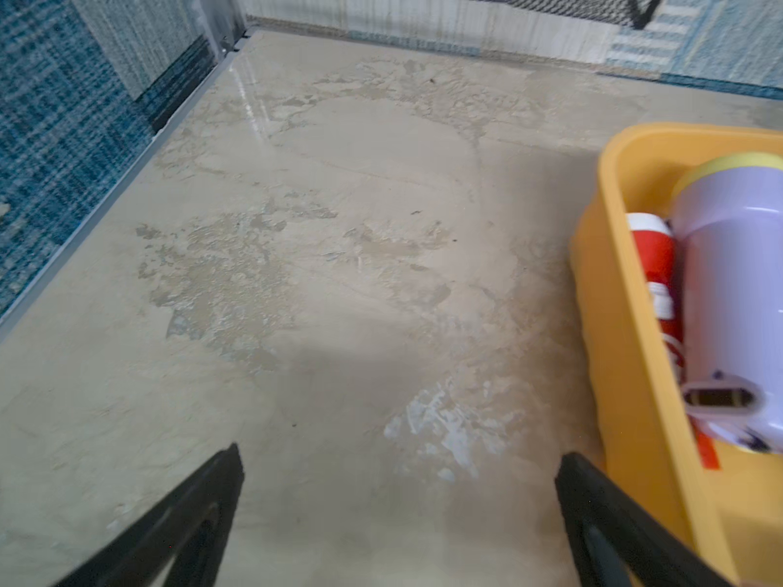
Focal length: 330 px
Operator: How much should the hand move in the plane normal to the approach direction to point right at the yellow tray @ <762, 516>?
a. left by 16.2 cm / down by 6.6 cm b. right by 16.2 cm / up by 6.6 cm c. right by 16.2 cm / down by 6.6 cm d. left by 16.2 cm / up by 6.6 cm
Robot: c
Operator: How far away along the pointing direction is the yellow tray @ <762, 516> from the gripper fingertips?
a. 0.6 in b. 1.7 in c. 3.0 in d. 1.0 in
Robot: d
